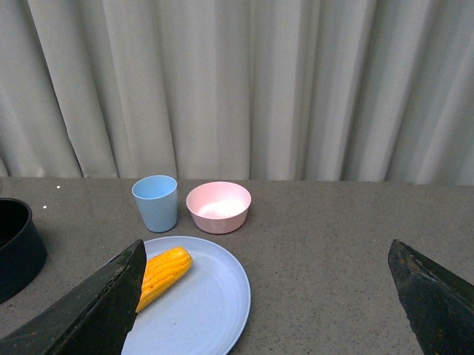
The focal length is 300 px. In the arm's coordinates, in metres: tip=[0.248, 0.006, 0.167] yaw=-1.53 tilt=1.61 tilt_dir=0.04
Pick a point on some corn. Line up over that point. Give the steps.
Corn: pixel (165, 269)
Where the gripper would land: below the picture
Gap right in the picture ≈ -0.113 m
Gap up in the picture ≈ 0.220 m
Picture right, in the arm's axes = (cos(yaw), sin(yaw)) = (cos(-1.53), sin(-1.53)) = (0.041, -0.999)
Picture up, in the arm's axes = (-sin(yaw), cos(yaw)) = (0.999, 0.041)
Move = gap right × picture right + gap up × picture up = -0.113 × (0.041, -0.999) + 0.220 × (0.999, 0.041) = (0.215, 0.122) m
Goal = tip + move = (0.248, 0.006) + (0.215, 0.122) = (0.463, 0.128) m
Distance to move = √(0.215² + 0.122²) = 0.247 m
Already lined up (within 0.02 m)? 0.247 ≥ 0.02, so no
